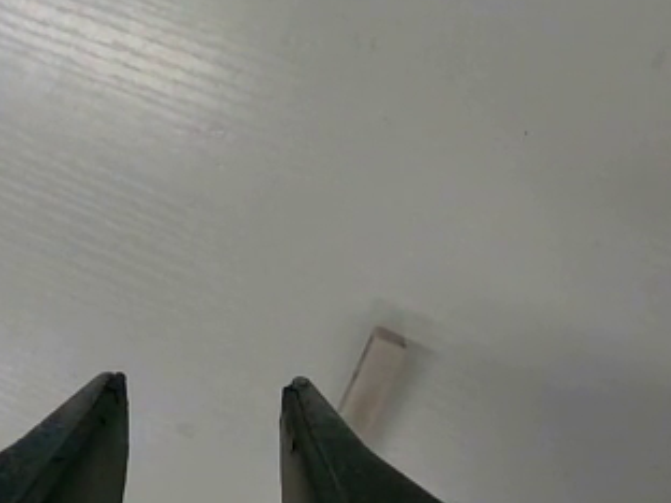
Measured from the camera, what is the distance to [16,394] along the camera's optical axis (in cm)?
31.1

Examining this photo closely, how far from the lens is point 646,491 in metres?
0.305

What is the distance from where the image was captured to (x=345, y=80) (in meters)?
0.291

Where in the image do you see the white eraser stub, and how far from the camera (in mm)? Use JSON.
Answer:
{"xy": [379, 372], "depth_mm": 294}

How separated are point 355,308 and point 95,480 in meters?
0.187

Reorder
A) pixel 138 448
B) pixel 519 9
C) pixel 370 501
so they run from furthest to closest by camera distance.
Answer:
pixel 138 448, pixel 519 9, pixel 370 501

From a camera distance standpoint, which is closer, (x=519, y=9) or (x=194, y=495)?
(x=519, y=9)

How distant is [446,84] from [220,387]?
0.435 feet

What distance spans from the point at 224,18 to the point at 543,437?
7.20 inches

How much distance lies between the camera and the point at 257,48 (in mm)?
291

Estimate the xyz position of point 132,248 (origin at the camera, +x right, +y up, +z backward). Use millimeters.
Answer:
(-74, 1, -301)

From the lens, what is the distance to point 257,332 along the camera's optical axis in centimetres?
30.3

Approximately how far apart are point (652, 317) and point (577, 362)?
2.9 cm

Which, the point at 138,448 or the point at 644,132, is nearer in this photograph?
the point at 644,132

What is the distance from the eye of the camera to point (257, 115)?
29.4 cm

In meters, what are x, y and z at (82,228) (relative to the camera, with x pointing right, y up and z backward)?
(-0.092, 0.008, -0.301)

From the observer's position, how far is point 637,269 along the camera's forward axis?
295mm

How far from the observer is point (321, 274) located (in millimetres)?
300
